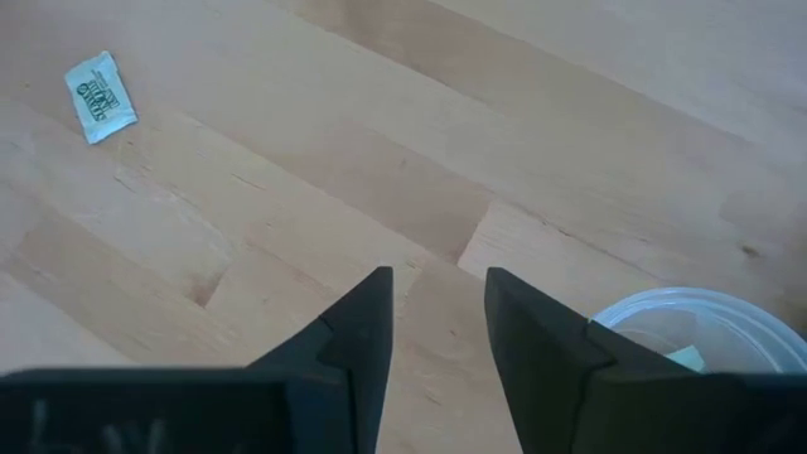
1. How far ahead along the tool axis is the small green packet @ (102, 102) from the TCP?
The small green packet @ (102, 102): 18.8 cm.
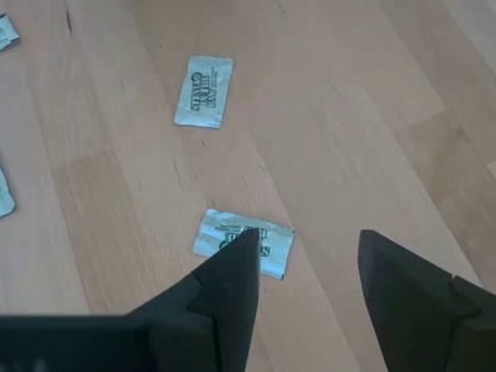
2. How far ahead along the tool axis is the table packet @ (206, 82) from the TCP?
The table packet @ (206, 82): 18.9 cm.
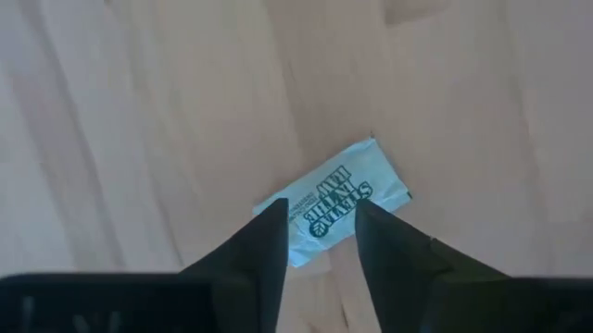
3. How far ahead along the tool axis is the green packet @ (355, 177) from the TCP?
The green packet @ (355, 177): 1.6 cm.
